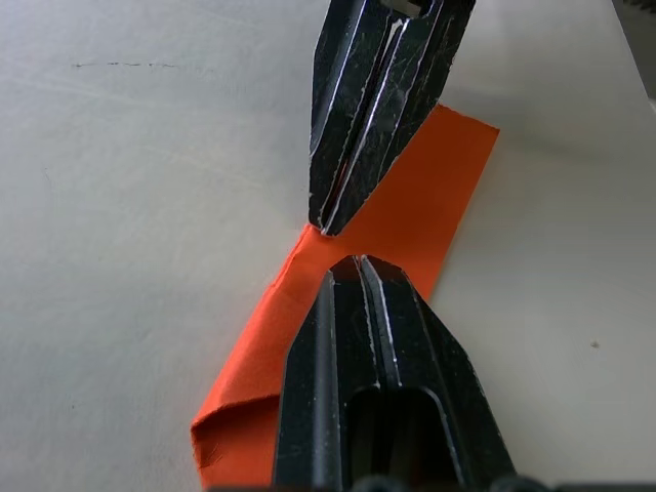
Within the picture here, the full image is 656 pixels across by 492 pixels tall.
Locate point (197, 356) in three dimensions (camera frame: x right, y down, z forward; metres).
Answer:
(-0.030, 0.025, 0.092)

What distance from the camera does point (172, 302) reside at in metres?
0.098

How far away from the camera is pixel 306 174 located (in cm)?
11.8

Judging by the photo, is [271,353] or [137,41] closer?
[271,353]

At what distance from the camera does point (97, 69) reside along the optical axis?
131 millimetres

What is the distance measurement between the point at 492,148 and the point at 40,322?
0.441 ft

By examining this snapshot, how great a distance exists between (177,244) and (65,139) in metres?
0.051

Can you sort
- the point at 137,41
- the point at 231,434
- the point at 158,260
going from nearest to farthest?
the point at 231,434 → the point at 158,260 → the point at 137,41

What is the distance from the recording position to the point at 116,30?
14.0 cm

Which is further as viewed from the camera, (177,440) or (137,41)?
(137,41)

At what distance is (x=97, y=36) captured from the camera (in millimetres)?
138

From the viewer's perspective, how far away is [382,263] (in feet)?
0.293

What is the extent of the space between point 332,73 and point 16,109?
0.099 meters

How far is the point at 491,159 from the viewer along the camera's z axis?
12.7cm

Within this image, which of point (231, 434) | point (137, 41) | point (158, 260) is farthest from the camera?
point (137, 41)

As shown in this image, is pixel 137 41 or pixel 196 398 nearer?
pixel 196 398

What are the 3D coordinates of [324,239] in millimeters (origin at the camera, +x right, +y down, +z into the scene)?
(-1, -1, 108)

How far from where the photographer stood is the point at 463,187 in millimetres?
120

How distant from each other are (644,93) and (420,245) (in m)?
0.115

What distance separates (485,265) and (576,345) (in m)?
0.030

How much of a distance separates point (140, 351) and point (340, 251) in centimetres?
5.3

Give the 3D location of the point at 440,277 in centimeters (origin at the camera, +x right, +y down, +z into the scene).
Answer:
(3.0, 0.9, 10.9)

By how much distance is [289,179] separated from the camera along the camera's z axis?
0.385 feet
